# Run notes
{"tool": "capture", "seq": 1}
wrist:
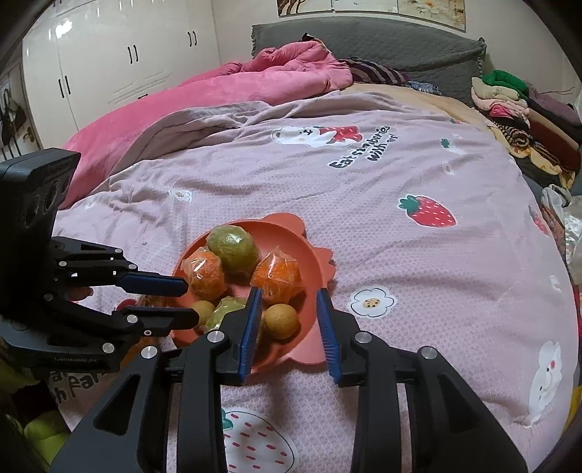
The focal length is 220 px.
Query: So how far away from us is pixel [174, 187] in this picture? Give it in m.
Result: 0.290 metres
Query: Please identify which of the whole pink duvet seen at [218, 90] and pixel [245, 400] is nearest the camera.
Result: pixel [245, 400]
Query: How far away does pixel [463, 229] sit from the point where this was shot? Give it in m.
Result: 0.199 metres
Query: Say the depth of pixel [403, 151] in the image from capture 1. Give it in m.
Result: 0.343 metres
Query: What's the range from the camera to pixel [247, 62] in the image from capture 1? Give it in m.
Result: 1.218 metres
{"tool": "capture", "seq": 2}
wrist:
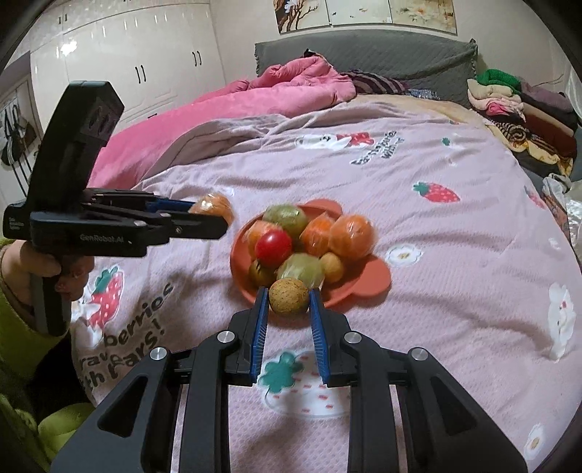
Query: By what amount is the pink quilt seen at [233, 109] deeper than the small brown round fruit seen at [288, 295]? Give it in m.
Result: 0.428 metres
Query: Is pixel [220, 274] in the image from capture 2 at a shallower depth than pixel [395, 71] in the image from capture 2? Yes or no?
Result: yes
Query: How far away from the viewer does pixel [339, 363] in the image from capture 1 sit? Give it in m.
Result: 0.068 metres
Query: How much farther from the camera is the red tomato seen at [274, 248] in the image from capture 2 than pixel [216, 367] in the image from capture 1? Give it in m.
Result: 0.122 metres
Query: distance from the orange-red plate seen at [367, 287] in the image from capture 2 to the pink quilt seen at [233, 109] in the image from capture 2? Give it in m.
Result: 0.594 metres
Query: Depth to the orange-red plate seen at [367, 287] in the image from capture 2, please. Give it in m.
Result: 0.163 metres
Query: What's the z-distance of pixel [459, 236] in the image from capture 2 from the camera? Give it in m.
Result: 0.188 metres
